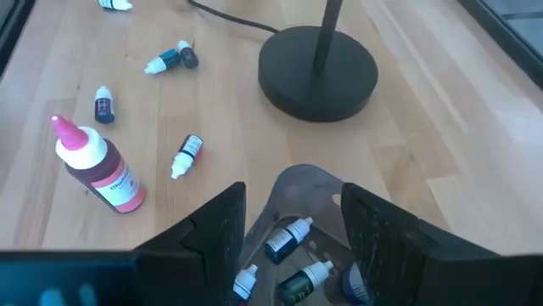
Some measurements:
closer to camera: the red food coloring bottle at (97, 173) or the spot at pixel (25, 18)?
the red food coloring bottle at (97, 173)
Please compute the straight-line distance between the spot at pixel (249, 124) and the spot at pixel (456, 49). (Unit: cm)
34.7 cm
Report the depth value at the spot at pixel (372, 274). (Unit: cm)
8.1 cm
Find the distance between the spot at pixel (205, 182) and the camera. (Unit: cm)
27.7 cm
